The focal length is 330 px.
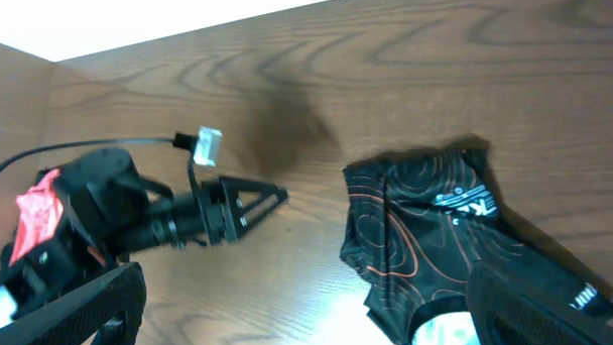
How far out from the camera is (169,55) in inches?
27.00

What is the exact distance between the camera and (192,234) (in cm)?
36.4

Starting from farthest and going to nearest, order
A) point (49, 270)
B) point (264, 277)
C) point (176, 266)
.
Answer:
point (176, 266)
point (264, 277)
point (49, 270)

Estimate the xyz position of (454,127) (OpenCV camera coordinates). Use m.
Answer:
(0.189, -0.057, 0.417)

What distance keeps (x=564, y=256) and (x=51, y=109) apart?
1.156m

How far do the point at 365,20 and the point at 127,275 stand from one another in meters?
0.495

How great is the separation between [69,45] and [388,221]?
882 mm

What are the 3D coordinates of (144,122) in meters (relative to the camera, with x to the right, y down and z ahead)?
(-0.350, -0.108, 0.701)

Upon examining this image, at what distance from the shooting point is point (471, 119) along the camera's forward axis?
0.409 metres

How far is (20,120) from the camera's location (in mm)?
852

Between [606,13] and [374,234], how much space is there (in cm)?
35.7

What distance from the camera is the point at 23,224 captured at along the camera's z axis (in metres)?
0.849

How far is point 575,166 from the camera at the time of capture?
0.358 meters

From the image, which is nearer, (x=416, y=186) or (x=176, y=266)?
(x=416, y=186)

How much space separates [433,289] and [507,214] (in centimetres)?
12.4

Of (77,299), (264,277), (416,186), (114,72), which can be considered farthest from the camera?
(114,72)

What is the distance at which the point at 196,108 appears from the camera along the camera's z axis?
0.632 metres

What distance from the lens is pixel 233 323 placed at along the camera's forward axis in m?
0.544

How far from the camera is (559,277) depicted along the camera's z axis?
1.118 feet

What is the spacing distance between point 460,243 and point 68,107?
97.6 cm

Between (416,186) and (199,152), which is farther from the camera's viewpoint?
(416,186)

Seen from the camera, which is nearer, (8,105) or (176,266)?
(176,266)

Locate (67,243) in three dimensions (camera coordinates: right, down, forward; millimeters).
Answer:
(-234, 69, 315)
